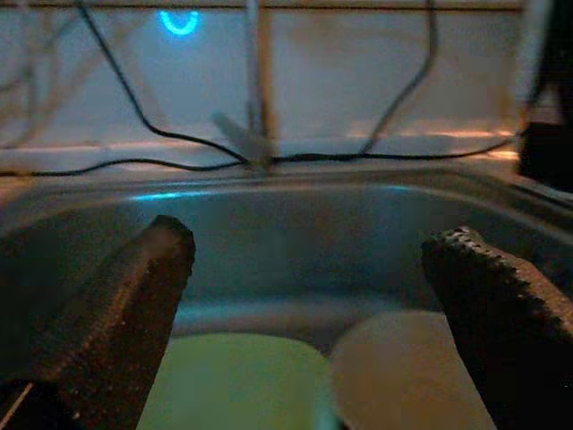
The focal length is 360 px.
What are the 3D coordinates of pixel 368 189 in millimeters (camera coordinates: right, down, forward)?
(96, -25, 418)

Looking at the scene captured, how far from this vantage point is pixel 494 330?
0.237ft

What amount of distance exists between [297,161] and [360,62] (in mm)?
151

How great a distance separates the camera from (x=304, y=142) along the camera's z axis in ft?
1.610

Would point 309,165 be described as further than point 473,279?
Yes

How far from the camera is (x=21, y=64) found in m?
0.398

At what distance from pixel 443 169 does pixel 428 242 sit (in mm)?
390

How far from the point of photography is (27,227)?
1.071 feet

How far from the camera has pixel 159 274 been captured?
0.075 meters

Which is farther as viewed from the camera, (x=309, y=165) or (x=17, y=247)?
(x=309, y=165)

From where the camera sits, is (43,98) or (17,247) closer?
(17,247)

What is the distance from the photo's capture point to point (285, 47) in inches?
17.38

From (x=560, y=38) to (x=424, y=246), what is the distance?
0.381 metres

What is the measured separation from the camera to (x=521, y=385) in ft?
0.215

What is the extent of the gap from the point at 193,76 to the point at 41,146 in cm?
21.7

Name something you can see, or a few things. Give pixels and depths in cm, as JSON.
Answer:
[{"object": "small blue glow", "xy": [180, 20], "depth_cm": 40.5}]

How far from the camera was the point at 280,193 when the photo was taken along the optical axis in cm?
41.4

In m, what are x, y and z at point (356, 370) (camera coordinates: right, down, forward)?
(0.067, 0.151, 0.337)
